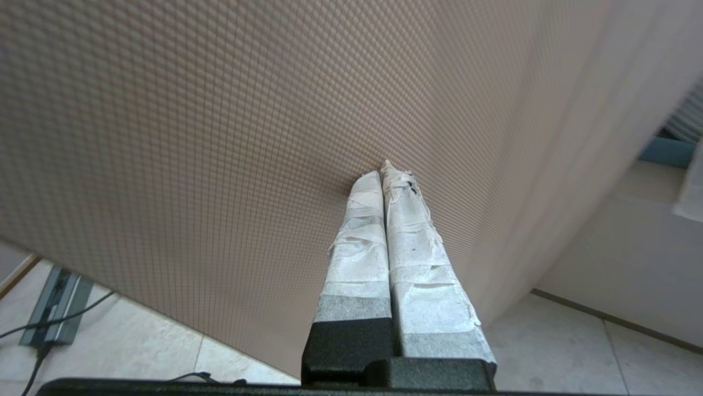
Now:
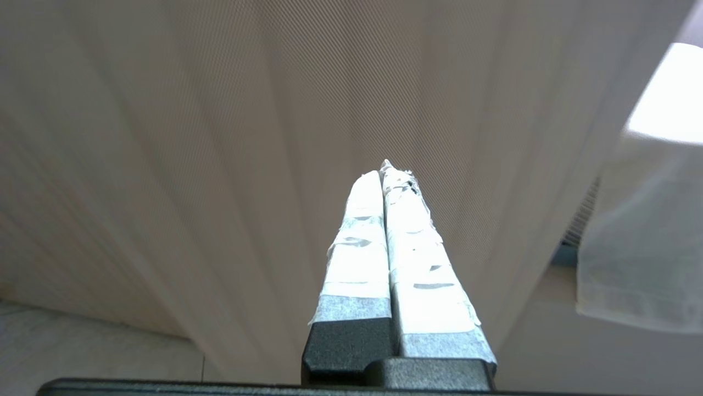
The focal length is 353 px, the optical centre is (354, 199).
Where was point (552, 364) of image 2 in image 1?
[628, 270]
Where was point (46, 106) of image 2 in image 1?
out of view
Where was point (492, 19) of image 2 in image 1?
out of view
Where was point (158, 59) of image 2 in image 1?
out of view
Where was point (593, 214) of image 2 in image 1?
out of view
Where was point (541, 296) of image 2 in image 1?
[634, 191]
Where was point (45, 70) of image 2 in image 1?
out of view
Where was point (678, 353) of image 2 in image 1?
out of view
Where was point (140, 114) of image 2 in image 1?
out of view
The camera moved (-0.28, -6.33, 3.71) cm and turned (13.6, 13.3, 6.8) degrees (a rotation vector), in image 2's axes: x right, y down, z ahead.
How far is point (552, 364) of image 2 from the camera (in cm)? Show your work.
In image 1: (628, 270)
Lens distortion: small
Corrected for the turn = (628, 270) rotated by (-13.6, -13.3, -6.8) degrees = (537, 319)
Parallax in y = 319 − 364 = -45 px
Pixels from centre = 319 − 199 = 120 px
Depth = (focal length × move down − pixels from centre × move ahead) ÷ parallax = (353 × (-6.33) − 120 × 3.71) ÷ (-45) = (-2234.49 − 445.2) ÷ (-45) = -2679.69 ÷ (-45) = 59.5 cm
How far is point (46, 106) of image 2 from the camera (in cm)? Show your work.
In image 1: out of view, so can't triangulate
Estimated depth ≈ 39.1 cm
